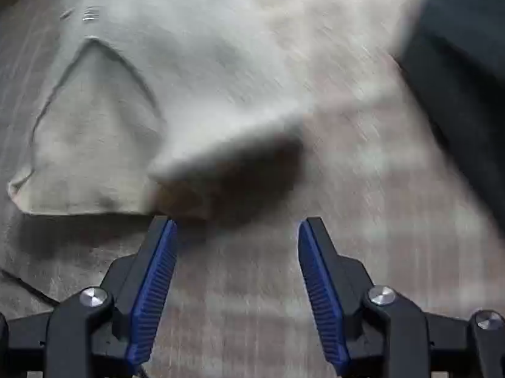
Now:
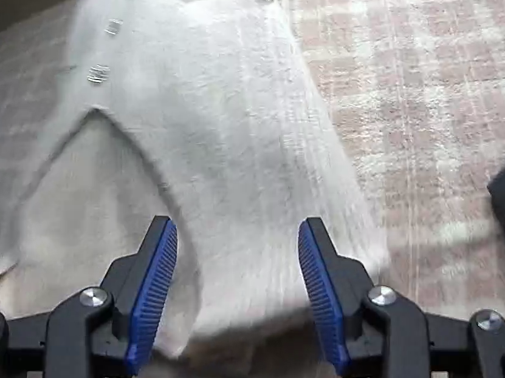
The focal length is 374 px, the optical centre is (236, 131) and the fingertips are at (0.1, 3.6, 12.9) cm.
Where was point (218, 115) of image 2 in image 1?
[181, 29]
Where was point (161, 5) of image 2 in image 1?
out of view
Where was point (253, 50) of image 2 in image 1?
out of view
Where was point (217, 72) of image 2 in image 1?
out of view
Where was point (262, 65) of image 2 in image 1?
out of view
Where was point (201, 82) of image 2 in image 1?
[167, 8]
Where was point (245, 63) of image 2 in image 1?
out of view
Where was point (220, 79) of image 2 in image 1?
[181, 3]
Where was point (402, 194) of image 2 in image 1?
[322, 68]
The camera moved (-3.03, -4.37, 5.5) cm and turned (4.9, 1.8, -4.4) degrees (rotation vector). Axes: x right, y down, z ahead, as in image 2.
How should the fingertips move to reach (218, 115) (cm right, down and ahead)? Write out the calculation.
Same point in image 1: (181, 29)
Lens distortion: too large to triangulate
Depth by eye ≈ 16.6 cm
Right of the camera = (x - centre x) · depth / focal length = (218 - 236) · 16.6 / 374 = -0.8 cm
Down from the camera = (y - centre y) · depth / focal length = (115 - 131) · 16.6 / 374 = -0.7 cm
Offset = (right, down, depth) - fingertips = (-0.8, -0.7, 16.6) - (0.1, 3.6, 12.9) = (-0.9, -4.3, 3.7) cm
If I closed now, would that point be between the fingertips? no
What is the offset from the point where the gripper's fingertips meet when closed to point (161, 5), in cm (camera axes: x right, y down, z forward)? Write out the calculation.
Same point in image 1: out of view, so can't triangulate
Depth by eye ≈ 19.9 cm
Right of the camera ≈ -4.2 cm
Down from the camera ≈ -7.1 cm
Offset = (right, down, depth) - fingertips = (-4.2, -7.1, 19.9) - (0.1, 3.6, 12.9) = (-4.3, -10.7, 7.0) cm
If I closed now, would that point be between the fingertips? no
